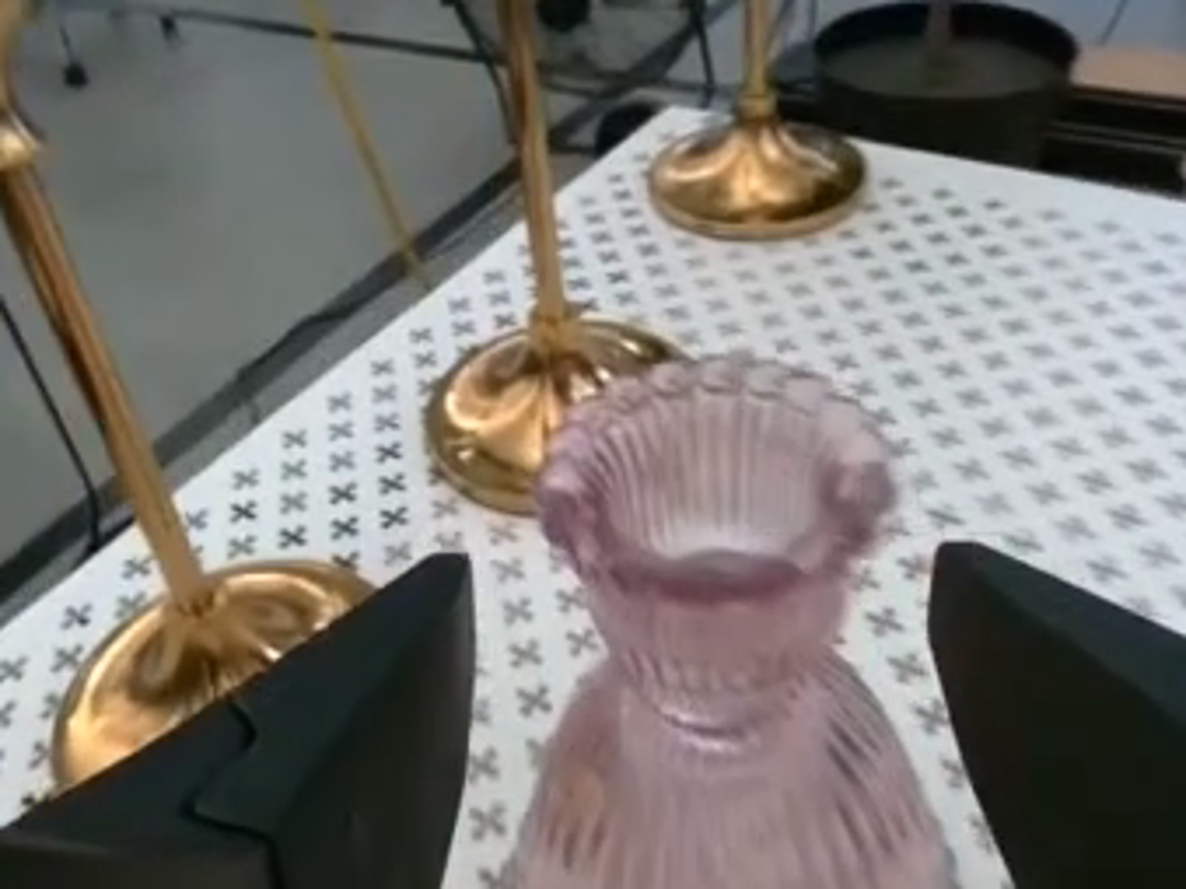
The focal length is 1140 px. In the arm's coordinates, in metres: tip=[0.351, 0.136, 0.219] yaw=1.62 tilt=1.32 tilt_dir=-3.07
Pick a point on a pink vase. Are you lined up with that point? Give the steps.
Pink vase: pixel (732, 862)
Where the gripper would land, going straight down: (696, 627)
Gap right in the image ≈ 0.003 m
Gap up in the image ≈ 0.003 m
Image right, in the arm's axes = (cos(yaw), sin(yaw)) = (cos(1.62), sin(1.62)) = (-0.049, 0.999)
Image up, in the arm's axes = (-sin(yaw), cos(yaw)) = (-0.999, -0.049)
Move = gap right × image right + gap up × image up = 0.003 × (-0.049, 0.999) + 0.003 × (-0.999, -0.049) = (-0.003, 0.003) m
Target = tip + move = (0.351, 0.136) + (-0.003, 0.003) = (0.348, 0.139) m
Length of the move = √((-0.003)² + 0.003²) = 0.004 m
Lined up (within 0.02 m)? 0.004 < 0.02, so yes
